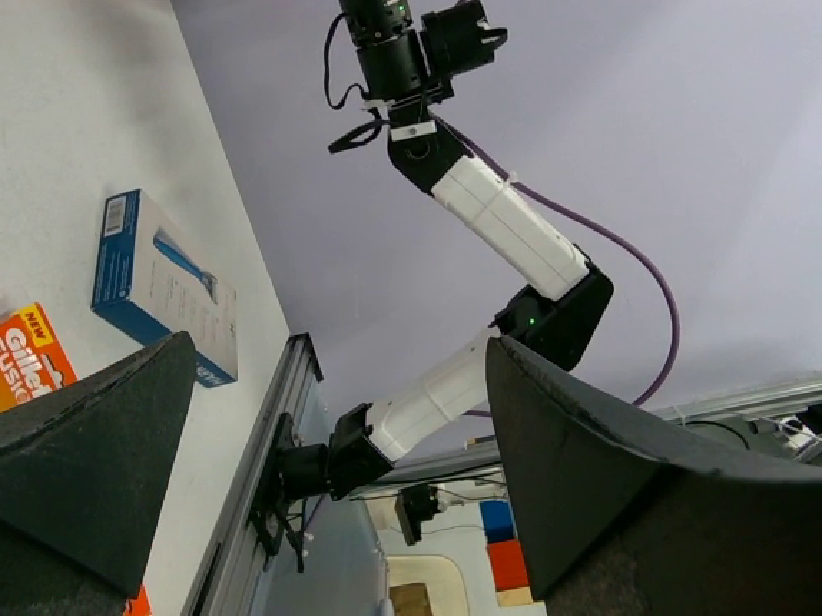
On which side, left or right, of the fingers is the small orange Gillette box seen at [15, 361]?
left
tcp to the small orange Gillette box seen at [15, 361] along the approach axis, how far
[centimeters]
7.7
